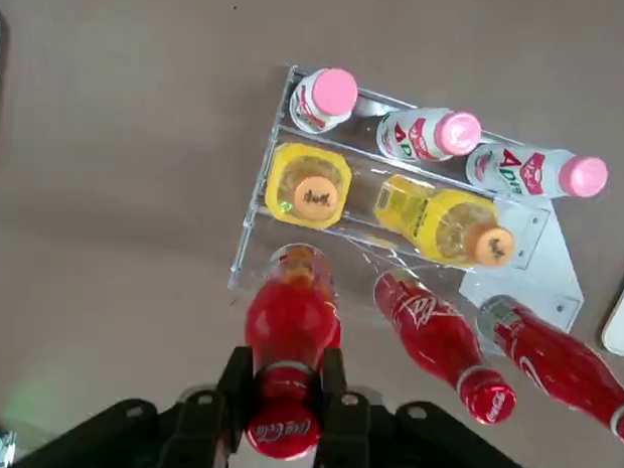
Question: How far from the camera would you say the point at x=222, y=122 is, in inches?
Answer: ~20.7 inches.

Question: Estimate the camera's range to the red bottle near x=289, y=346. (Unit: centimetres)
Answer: ~15.9 centimetres.

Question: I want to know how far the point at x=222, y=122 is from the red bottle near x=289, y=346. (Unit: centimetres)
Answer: ~43.1 centimetres.

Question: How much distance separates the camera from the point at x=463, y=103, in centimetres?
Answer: ~54.7 centimetres.

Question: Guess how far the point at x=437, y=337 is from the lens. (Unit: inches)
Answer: ~10.9 inches.

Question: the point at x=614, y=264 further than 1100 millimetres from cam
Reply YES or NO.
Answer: NO.

